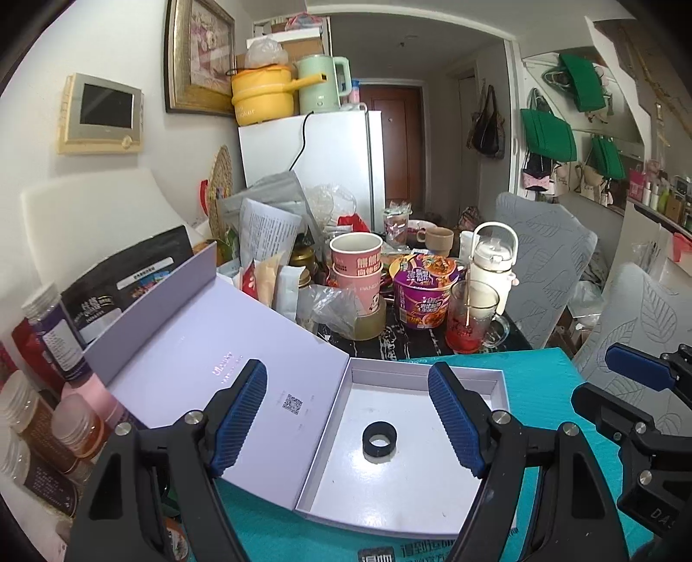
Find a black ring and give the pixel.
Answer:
(379, 438)

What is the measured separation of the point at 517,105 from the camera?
1.156 m

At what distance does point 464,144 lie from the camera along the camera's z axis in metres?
2.354

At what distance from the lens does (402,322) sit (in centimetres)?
51.3

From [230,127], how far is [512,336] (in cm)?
116.3

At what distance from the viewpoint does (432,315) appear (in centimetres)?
47.5

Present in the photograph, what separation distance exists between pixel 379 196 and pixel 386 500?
36.26 inches

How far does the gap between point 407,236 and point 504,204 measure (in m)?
0.383

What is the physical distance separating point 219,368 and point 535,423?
0.425 metres

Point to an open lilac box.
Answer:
(424, 381)

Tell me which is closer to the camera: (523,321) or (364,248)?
(364,248)

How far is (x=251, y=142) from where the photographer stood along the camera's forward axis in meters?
0.792

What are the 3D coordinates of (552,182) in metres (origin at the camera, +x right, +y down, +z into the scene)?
(1.437, -0.761, 1.298)

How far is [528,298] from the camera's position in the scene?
2.074 ft

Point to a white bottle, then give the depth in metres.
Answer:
(493, 259), 0.419 metres

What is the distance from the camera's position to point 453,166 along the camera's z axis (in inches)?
108.68

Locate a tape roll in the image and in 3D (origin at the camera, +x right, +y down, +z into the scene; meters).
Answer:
[368,322], at (0.043, 0.055, 0.478)

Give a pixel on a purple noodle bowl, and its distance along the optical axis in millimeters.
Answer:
[424,289], 437 millimeters

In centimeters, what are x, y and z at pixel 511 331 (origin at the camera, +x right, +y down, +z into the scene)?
(34.5, 8.1, 46.4)

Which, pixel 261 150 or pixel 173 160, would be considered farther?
pixel 261 150

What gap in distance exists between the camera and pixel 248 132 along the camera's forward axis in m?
0.772

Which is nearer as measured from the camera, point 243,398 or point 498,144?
point 243,398
